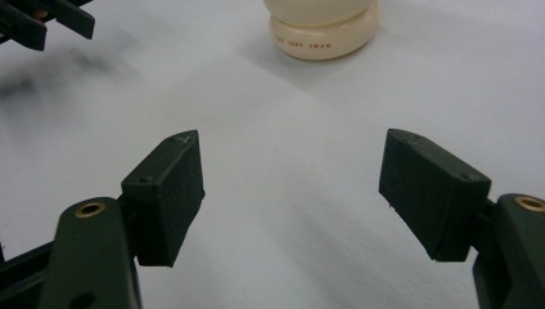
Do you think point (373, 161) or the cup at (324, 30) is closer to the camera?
Point (373, 161)
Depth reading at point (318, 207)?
Approximately 6.6 inches
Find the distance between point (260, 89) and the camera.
Approximately 9.8 inches
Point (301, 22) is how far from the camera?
Approximately 8.9 inches
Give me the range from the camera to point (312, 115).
Approximately 8.5 inches
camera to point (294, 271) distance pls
Approximately 5.8 inches
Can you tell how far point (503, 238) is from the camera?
Approximately 2.4 inches
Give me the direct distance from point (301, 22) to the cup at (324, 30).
Approximately 0.8 inches
